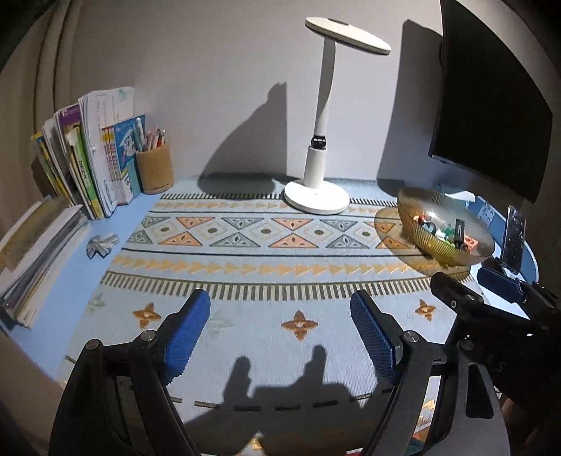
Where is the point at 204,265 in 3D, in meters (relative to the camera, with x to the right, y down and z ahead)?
(-0.113, 0.047, 0.317)

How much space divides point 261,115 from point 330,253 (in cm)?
37.1

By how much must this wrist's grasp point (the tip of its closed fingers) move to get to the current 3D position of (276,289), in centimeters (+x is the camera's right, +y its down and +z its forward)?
(-0.2, 4.1, 16.1)

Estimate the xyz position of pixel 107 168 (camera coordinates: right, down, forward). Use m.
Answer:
(-0.398, -0.154, 0.369)

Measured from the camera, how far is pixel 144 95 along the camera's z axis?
0.41 meters

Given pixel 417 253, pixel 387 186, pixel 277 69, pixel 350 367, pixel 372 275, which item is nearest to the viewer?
pixel 350 367

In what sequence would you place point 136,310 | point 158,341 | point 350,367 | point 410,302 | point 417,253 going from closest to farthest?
point 158,341, point 350,367, point 136,310, point 410,302, point 417,253

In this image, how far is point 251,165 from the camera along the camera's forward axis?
558 mm

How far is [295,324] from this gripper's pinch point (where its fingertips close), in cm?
14.0

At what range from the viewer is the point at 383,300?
0.28m

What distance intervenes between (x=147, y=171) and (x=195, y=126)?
0.17 meters

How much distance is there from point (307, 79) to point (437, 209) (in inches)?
18.59

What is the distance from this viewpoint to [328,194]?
0.49 meters

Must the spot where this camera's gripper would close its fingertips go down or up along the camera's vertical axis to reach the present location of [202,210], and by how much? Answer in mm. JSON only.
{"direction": "up", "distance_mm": 85}

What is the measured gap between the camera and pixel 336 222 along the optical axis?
1.424 ft

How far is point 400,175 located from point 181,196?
628 millimetres

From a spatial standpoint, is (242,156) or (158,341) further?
(242,156)

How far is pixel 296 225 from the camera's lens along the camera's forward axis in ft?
1.37

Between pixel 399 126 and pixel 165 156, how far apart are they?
0.64 m

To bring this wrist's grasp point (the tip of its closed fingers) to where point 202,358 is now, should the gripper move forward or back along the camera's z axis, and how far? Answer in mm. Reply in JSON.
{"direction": "forward", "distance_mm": 70}

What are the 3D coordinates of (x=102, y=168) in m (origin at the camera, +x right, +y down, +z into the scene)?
(-0.399, -0.149, 0.350)

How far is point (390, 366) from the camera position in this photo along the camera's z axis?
0.199ft

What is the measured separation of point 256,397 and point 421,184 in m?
0.73

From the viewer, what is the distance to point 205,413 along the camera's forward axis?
0.493 feet

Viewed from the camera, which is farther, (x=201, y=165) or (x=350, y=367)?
(x=201, y=165)

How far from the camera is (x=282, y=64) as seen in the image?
0.40 m
